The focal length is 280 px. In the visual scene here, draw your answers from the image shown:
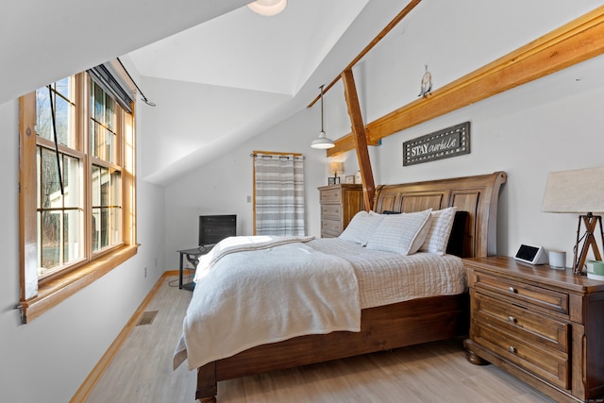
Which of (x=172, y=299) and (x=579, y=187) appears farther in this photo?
(x=172, y=299)

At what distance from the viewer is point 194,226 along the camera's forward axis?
15.3 ft

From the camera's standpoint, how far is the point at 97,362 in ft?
5.97

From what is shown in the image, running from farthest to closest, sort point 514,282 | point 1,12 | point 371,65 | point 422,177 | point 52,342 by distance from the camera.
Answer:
point 371,65
point 422,177
point 514,282
point 52,342
point 1,12

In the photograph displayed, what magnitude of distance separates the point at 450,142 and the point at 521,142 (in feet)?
2.16

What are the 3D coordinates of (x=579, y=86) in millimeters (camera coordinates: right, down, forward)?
(1778, -737, 1774)

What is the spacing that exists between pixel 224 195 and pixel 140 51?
2.50 m

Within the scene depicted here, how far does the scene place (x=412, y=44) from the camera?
3.11 metres

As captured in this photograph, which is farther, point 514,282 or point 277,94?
point 277,94

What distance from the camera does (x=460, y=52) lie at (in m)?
2.52

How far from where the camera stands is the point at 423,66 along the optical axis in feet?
9.68

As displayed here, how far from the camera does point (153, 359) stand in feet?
6.55

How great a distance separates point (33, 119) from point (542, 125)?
3033 mm

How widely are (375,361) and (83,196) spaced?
7.65 feet

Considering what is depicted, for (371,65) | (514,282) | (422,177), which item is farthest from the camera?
(371,65)

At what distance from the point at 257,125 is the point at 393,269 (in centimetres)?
299

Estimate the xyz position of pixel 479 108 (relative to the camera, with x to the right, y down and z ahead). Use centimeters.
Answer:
(158, -83, 246)

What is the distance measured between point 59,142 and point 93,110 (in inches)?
25.0

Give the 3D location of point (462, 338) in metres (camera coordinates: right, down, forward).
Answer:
(1.31, 1.12, 2.27)

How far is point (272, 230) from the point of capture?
5.00 meters

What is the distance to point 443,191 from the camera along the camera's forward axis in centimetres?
270

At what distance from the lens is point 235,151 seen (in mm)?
4883
